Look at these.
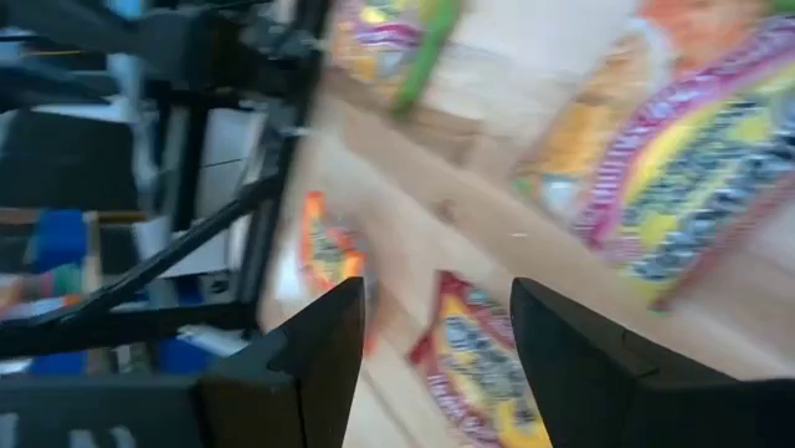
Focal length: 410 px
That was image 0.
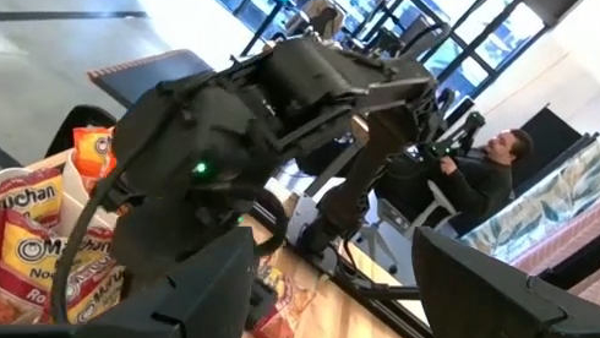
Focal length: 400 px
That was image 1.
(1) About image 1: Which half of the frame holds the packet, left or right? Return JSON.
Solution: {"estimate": "left"}
